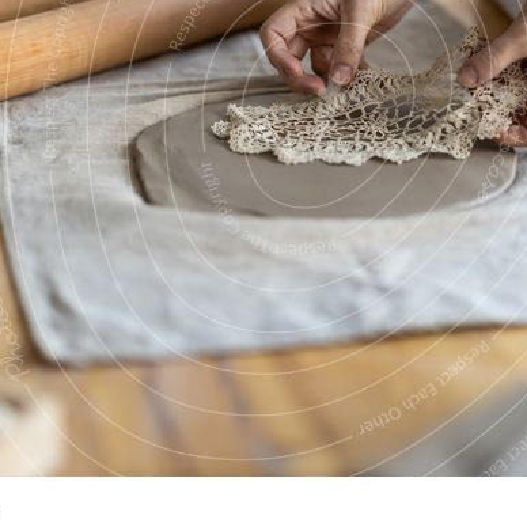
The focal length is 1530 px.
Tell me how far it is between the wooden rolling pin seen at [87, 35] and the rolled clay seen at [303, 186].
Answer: 240 millimetres
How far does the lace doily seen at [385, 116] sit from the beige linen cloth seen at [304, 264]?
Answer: 202 millimetres
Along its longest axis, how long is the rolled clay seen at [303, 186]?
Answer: 235 millimetres
